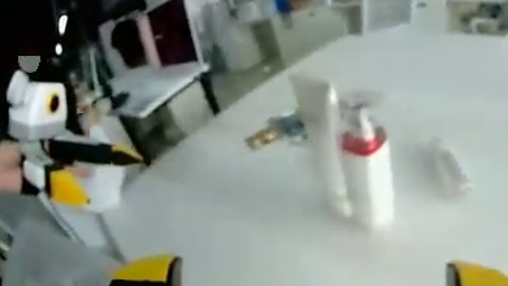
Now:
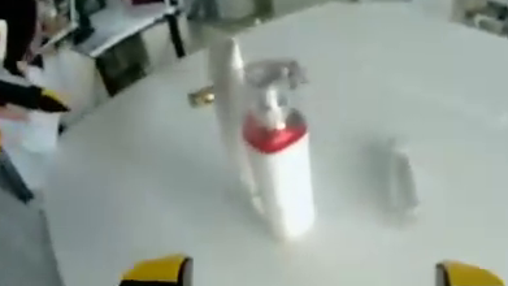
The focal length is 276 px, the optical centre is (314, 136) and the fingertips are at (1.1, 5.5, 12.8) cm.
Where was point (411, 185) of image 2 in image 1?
[458, 169]
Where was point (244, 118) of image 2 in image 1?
[340, 137]
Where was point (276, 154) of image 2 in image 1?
[368, 160]
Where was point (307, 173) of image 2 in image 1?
[389, 173]
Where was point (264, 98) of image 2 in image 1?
[357, 117]
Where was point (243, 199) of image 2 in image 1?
[326, 208]
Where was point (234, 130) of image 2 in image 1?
[327, 150]
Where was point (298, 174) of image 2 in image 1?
[383, 175]
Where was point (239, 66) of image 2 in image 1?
[334, 97]
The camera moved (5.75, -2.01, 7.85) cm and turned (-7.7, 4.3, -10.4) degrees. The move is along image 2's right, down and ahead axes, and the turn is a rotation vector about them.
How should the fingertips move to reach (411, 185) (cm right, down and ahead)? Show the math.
Match in image 1: (458, 169)
Lens distortion: too large to triangulate
Depth ≈ 28.7 cm
Right of the camera ≈ 10.7 cm
Down from the camera ≈ 5.3 cm
Offset = (right, down, depth) − fingertips = (10.7, 5.3, 28.7) − (1.1, 5.5, 12.8) = (9.6, -0.2, 15.9) cm
Between the fingers? no
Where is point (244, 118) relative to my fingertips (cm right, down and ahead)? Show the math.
Match in image 1: (340, 137)
Lens distortion: small
With the camera's turn undone = (340, 137) rotated by (7.7, -4.3, 10.4) degrees = (322, 103)
Shift in x = 322 − 244 = 78 px
Pixels from centre = 322 − 314 = 8 px
Depth = (focal length × move right − pixels from centre × move ahead) ÷ shift = (276 × 5.75 − 8 × 7.85) ÷ 78 = (1587 − 62.8) ÷ 78 = 1524.2 ÷ 78 = 19.5 cm
Right of the camera = (x − centre x) × depth ÷ focal length = (244 − 314) × 19.5 ÷ 276 = -4.9 cm
Down from the camera = (y − centre y) × depth ÷ focal length = (118 − 136) × 19.5 ÷ 276 = -1.3 cm
Offset = (right, down, depth) − fingertips = (-4.9, -1.3, 19.5) − (1.1, 5.5, 12.8) = (-6.0, -6.8, 6.7) cm
Between the fingers? no
